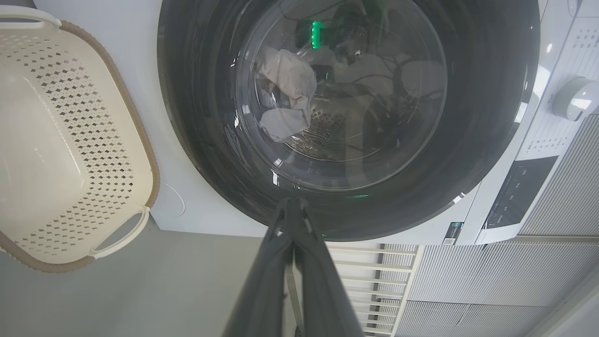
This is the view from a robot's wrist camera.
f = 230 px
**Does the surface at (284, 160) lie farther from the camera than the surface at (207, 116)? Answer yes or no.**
yes

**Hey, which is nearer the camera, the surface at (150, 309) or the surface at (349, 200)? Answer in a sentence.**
Of the surface at (150, 309) and the surface at (349, 200), the shallower in depth is the surface at (349, 200).

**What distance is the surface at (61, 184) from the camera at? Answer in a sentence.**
The distance from the camera to the surface at (61, 184) comes out to 36.1 cm.

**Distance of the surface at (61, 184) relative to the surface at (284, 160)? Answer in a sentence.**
The direct distance between the surface at (284, 160) and the surface at (61, 184) works out to 37.1 cm.

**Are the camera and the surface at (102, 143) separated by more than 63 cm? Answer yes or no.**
no

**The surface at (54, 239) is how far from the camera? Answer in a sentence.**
Relative to the camera, the surface at (54, 239) sits at a depth of 29.8 cm.

